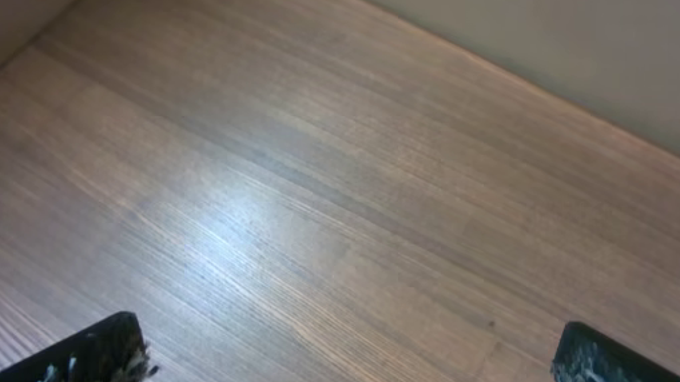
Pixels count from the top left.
Prompt: does the pale wall located at column 597, row 26 sit further than 0.9 m away from the lens
Response: No.

Prompt: Point column 298, row 302 is less than 0.5 m from camera, true?
Response: Yes.

Prompt: What's the straight distance from the pale wall located at column 597, row 26 over to point column 298, row 302, in meters?
Response: 0.396

Prompt: Compute the norm of the vector from point column 340, row 293 to point column 293, row 234. Give it in meters.
Response: 0.076

Prompt: Is point column 30, row 144 or point column 340, row 293 the nearer one?
Response: point column 340, row 293

